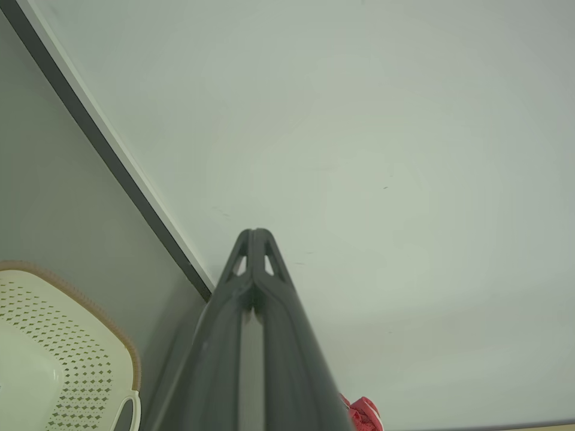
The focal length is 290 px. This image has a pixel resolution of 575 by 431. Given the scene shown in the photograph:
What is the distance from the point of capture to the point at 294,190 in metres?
0.682

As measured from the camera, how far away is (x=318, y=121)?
1.972ft

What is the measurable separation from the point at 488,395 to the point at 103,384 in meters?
1.365

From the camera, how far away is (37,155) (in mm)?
509

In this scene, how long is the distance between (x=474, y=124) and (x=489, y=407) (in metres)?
1.215

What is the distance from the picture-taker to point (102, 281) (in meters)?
0.579

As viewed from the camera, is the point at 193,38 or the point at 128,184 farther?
the point at 128,184

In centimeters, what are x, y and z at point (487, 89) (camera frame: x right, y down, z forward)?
(36.3, -23.0, 56.9)

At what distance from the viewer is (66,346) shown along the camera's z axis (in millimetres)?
405

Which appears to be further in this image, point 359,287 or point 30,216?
point 359,287

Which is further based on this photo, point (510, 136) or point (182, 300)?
point (182, 300)

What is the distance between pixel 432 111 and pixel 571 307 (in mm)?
759

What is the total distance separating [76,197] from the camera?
573 mm

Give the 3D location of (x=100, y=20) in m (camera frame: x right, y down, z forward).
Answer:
(-0.342, -0.363, 0.499)

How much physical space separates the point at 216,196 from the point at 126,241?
25.4cm

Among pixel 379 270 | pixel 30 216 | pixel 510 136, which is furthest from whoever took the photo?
pixel 379 270

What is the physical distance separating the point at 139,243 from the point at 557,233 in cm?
102.2

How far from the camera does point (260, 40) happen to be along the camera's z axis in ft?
1.724

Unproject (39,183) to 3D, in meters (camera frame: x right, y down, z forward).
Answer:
(-0.475, -0.064, 0.500)

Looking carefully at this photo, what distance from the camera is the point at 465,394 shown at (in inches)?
44.83

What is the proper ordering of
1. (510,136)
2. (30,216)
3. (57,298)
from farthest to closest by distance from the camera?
(510,136) → (30,216) → (57,298)

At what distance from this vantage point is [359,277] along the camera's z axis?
2.707 ft

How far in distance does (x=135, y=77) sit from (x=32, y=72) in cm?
22.7
